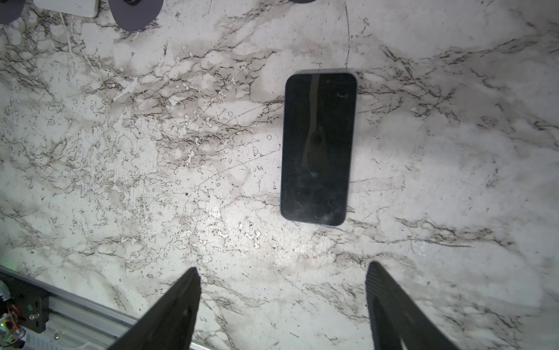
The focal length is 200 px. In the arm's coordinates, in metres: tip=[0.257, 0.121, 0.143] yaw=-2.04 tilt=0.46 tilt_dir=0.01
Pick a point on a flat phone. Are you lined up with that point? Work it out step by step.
Flat phone: at (317, 148)
Spot straight below the gripper: (294, 209)
Gap right in the picture ≈ 0.025 m
Gap up in the picture ≈ 0.062 m
Picture right, in the arm's axes = (cos(yaw), sin(yaw)) = (cos(-2.04), sin(-2.04)) = (-0.452, -0.892)
Picture up, in the arm's axes = (-sin(yaw), cos(yaw)) = (0.892, -0.452)
Move = gap right × picture right + gap up × picture up = 0.025 × (-0.452, -0.892) + 0.062 × (0.892, -0.452) = (0.044, -0.050) m
Target = tip + move = (0.257, 0.121) + (0.044, -0.050) = (0.301, 0.071) m
Length of the move = √(0.044² + (-0.050)²) = 0.067 m
Lined up (within 0.02 m)? 0.067 ≥ 0.02, so no
